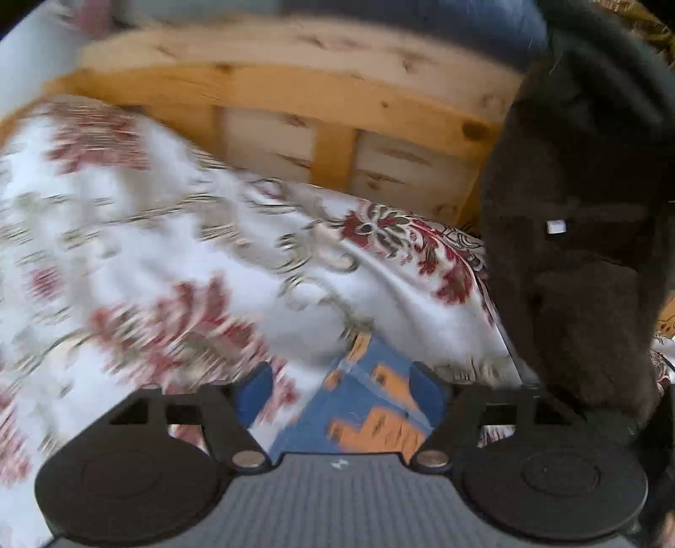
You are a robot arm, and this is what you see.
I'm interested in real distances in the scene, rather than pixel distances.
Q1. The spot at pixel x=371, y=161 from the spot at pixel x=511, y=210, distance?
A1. ~18.7 cm

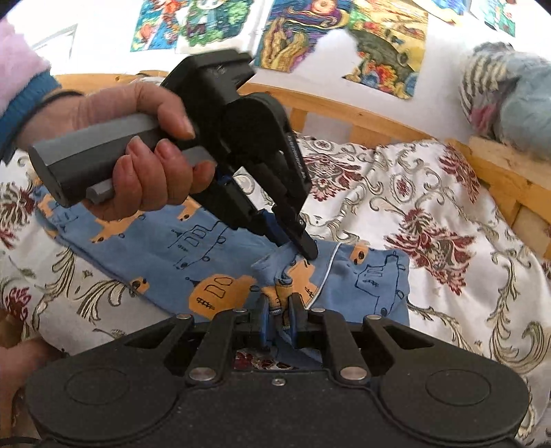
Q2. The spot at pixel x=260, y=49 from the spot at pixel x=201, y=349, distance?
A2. ~89.1 cm

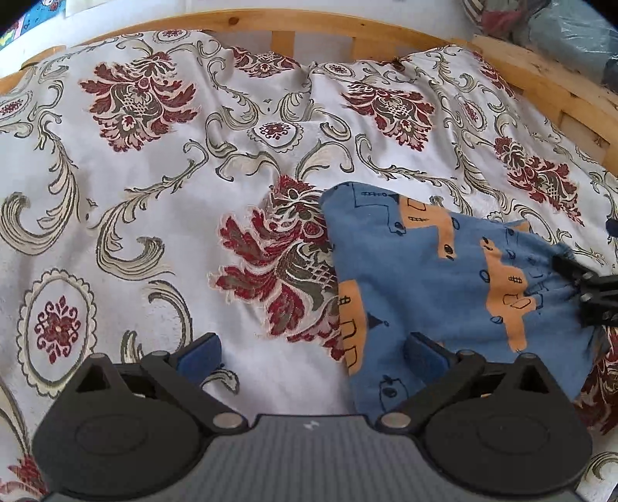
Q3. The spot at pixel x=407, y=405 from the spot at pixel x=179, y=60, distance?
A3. ~44.8 cm

